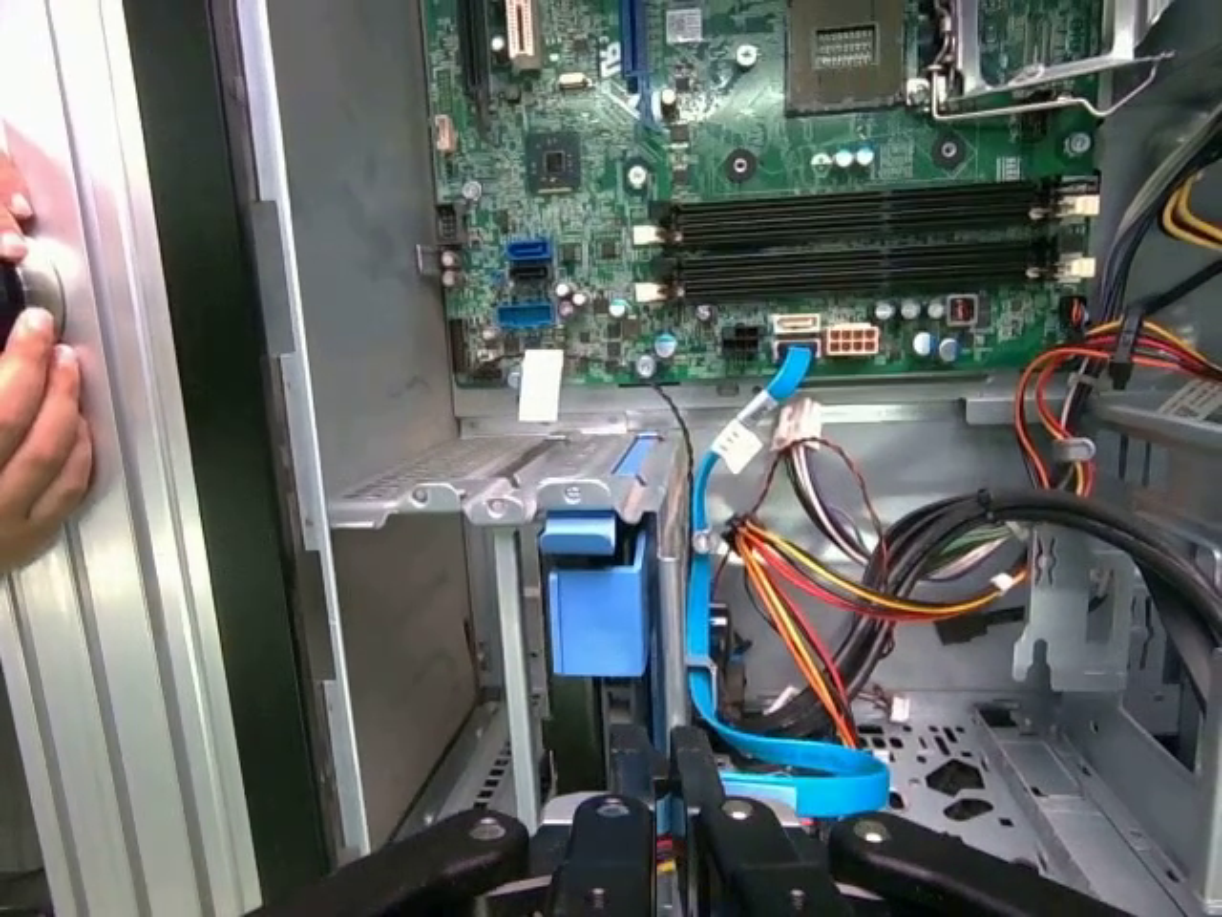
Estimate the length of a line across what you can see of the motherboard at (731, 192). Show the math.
Physical size ≈ 24.8 cm
Edge pixels: (436, 192), (1096, 192)
Size in the image = 1096 − 436 = 660 px
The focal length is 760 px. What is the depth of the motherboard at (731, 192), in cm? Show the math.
Distance from the camera = focal length × physical size / size in the image = 760 × 24.8 / 660 = 28.6 cm
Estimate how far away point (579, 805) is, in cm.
11.7
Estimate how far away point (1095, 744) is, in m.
0.288
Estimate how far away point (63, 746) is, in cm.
41.1
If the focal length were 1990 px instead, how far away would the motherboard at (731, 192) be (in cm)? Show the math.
Distance from the camera = focal length × physical size / size in the image = 1990 × 24.8 / 660 = 74.8 cm
